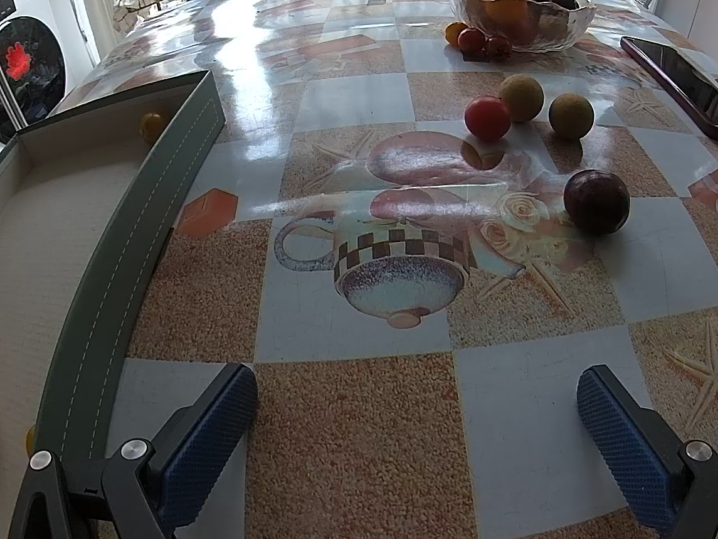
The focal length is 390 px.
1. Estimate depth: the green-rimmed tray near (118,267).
about 10.9 cm
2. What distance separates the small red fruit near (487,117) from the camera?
about 17.2 cm
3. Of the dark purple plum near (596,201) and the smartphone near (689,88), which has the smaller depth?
the dark purple plum
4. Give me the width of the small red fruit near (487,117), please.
about 2.3 cm
